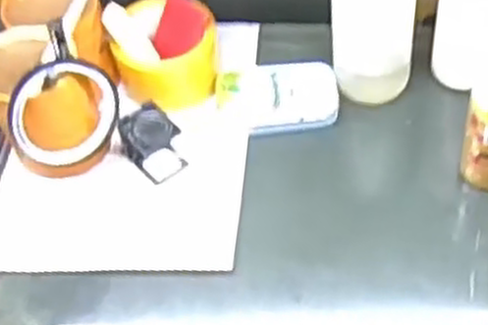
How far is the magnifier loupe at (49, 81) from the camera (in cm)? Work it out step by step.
Edge pixels: (60, 20), (60, 177)
Physical span ≈ 12.5 cm
Apparent span = 177 - 20 = 157 px
Focal length ≈ 770 px
Depth = focal length * physical span / apparent span = 770 * 12.5 / 157 = 61.3 cm
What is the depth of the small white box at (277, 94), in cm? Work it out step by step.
Edge pixels: (215, 102), (337, 88)
Physical span ≈ 11.3 cm
Apparent span = sqrt((337 - 215)^2 + (102 - 88)^2) = 123 px
Depth = focal length * physical span / apparent span = 770 * 11.3 / 123 = 70.7 cm
